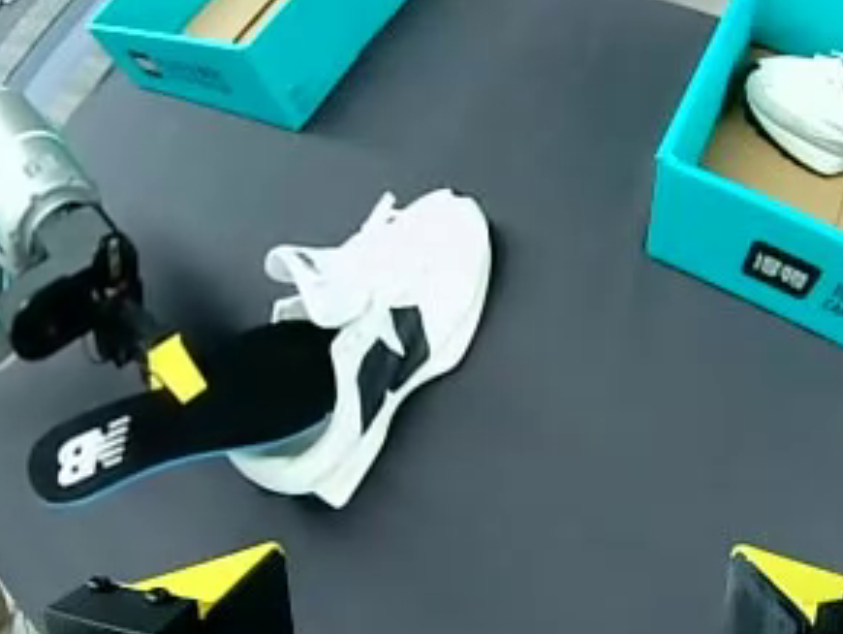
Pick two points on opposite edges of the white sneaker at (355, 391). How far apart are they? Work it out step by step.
True size ≈ 25.4 cm
Edge pixels: (335, 503), (391, 194)
Size in the image = √((391 - 335)² + (503 - 194)²) = 314 px
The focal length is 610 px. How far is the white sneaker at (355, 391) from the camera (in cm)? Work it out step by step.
Depth = focal length × true size / size in the image = 610 × 25.4 / 314 = 49.3 cm
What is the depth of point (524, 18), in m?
0.638
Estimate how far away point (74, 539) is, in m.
0.513
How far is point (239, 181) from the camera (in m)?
0.622
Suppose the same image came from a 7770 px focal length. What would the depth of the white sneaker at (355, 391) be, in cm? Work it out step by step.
Depth = focal length × true size / size in the image = 7770 × 25.4 / 314 = 628.5 cm
